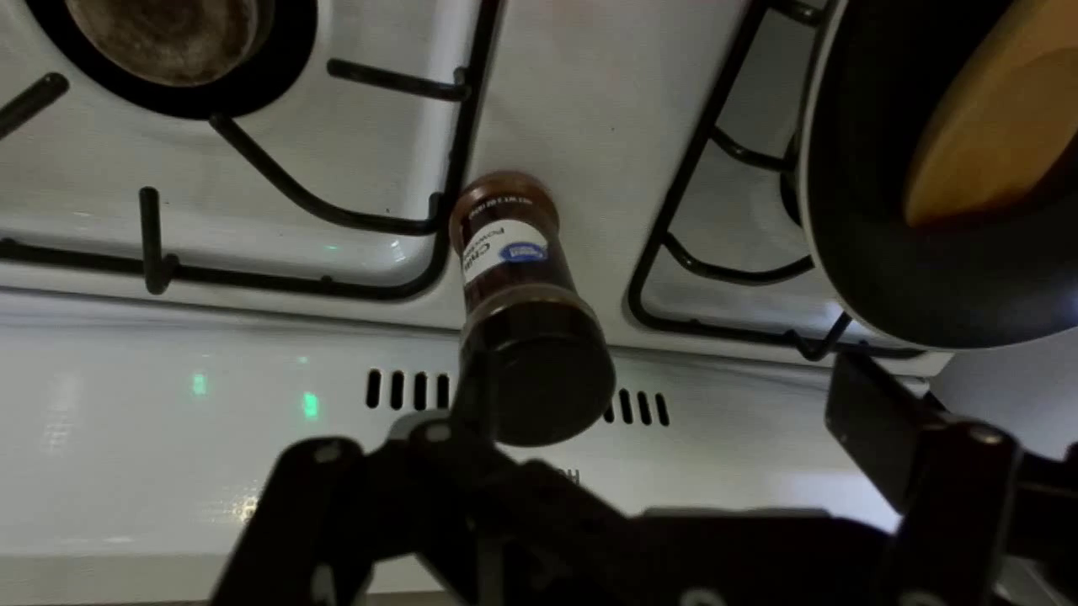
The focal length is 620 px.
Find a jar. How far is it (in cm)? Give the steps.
Pixel: (533, 333)
Edge pixels: (463, 328), (574, 291)
Apparent size = √((574 - 463)² + (328 - 291)²) = 117 px
Actual size ≈ 3.8 cm
Distance from the camera = focal length × actual size / apparent size = 620 × 3.8 / 117 = 20.1 cm
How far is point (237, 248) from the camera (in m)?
0.285
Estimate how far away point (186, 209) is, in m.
0.274
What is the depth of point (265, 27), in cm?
24.1
